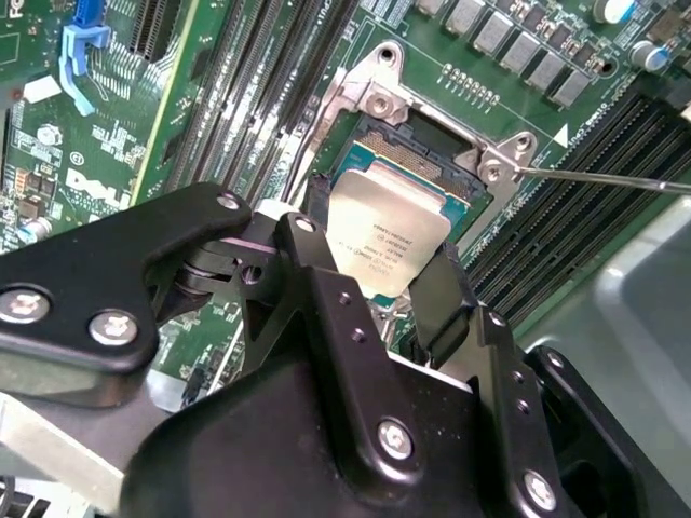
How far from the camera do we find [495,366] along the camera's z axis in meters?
0.097

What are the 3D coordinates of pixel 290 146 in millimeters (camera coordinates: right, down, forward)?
(-19, -39, 151)

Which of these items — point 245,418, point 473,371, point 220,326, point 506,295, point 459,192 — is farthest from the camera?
point 220,326

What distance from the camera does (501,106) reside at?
0.142 metres

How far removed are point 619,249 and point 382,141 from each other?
0.107 metres

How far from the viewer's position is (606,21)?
0.399 ft

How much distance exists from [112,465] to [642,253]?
0.613 ft

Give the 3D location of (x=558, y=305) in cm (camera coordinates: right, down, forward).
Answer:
(9.4, 2.2, 18.7)

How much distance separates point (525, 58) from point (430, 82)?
29 mm

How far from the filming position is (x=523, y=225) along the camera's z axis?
0.164 m

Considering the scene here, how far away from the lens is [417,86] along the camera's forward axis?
0.140 meters

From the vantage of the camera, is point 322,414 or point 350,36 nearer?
point 322,414

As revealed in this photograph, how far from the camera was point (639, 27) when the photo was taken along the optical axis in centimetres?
12.7

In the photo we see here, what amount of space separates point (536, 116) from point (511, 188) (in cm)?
2.6

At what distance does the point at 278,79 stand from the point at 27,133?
0.097 metres

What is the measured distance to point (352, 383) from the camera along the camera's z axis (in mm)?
68

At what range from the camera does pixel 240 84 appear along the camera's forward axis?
140 millimetres

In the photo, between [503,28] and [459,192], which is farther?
[459,192]

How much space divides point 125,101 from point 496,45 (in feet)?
0.404

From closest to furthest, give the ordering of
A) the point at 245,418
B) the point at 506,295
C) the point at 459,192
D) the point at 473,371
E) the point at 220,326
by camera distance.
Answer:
the point at 245,418, the point at 473,371, the point at 459,192, the point at 506,295, the point at 220,326

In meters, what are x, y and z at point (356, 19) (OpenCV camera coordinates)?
(0.004, -0.072, 0.130)

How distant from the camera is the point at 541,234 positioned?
0.165m

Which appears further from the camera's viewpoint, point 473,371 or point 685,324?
point 685,324
